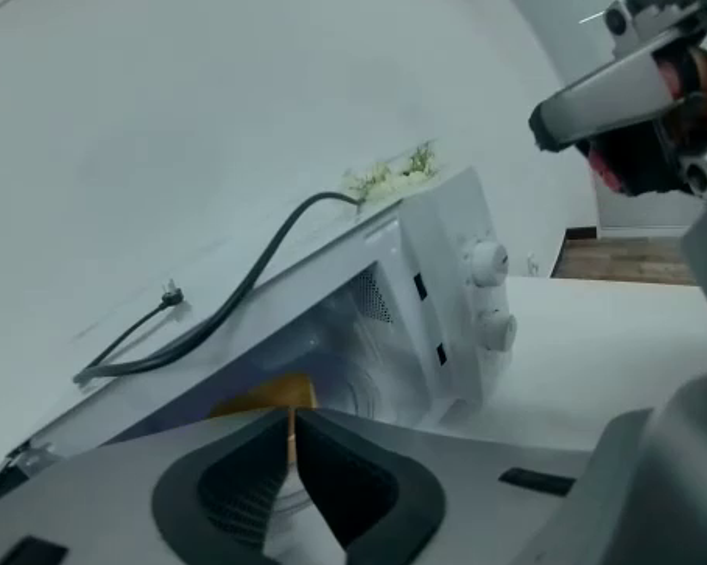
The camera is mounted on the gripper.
Calculate the distance from pixel column 365, row 449 to pixel column 295, row 157. Give it in centimetres. Just the number.
53.9

Given 30 centimeters, is pixel column 295, row 157 nearer the camera than that? Return a boolean.
false

distance from camera to pixel column 309, row 304 (centimetres)? Just the number.
15.9

whats closer to the camera pixel column 365, row 449 or pixel column 330, row 83
pixel column 365, row 449

